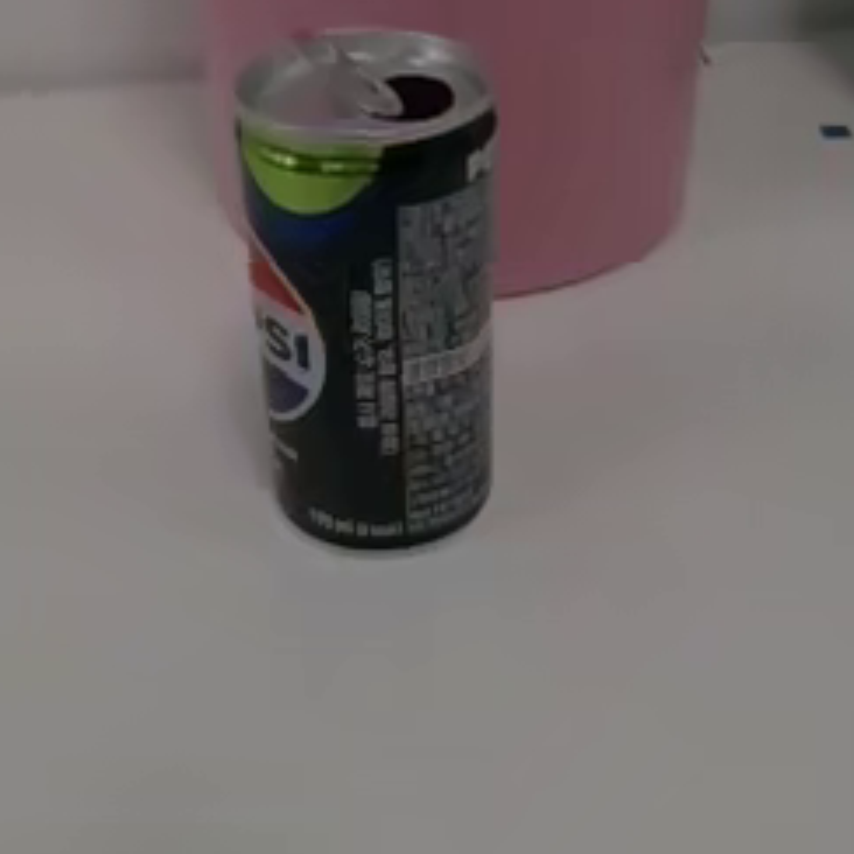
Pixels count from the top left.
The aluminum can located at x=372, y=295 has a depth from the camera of 10.7 inches.
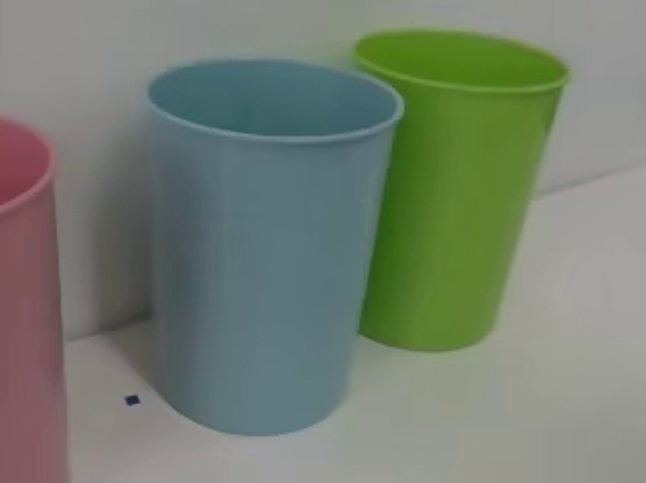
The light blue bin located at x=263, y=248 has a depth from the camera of 19.1 inches.
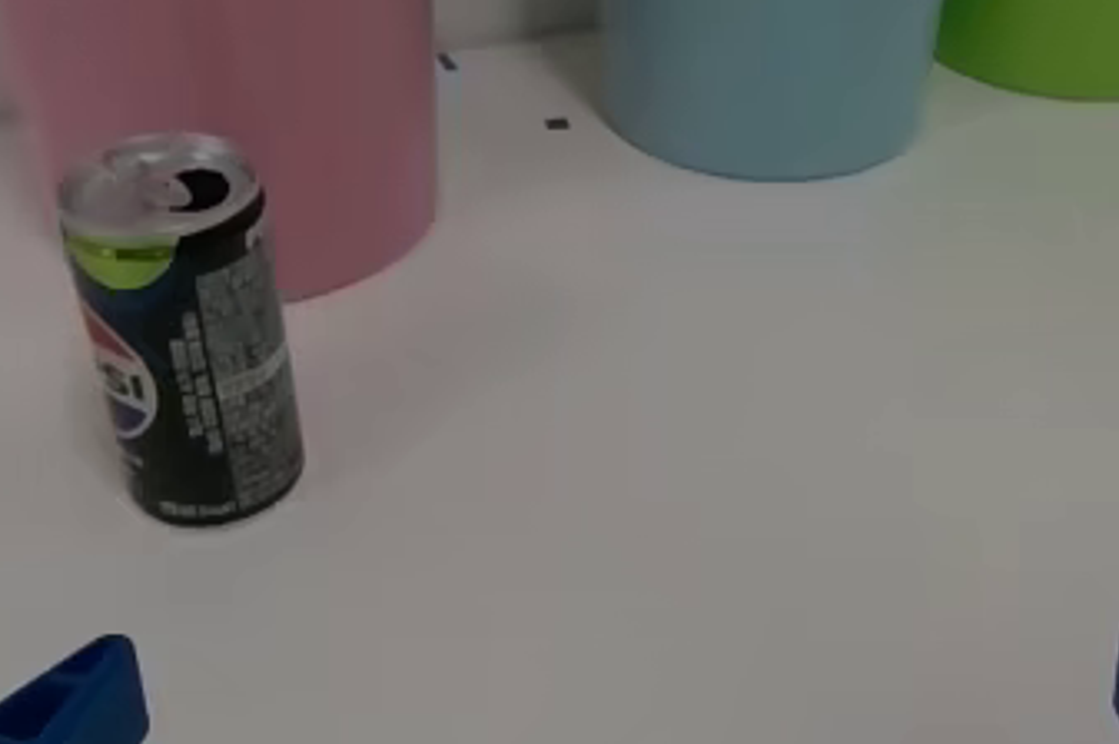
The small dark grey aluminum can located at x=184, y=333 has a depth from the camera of 13.4 inches.
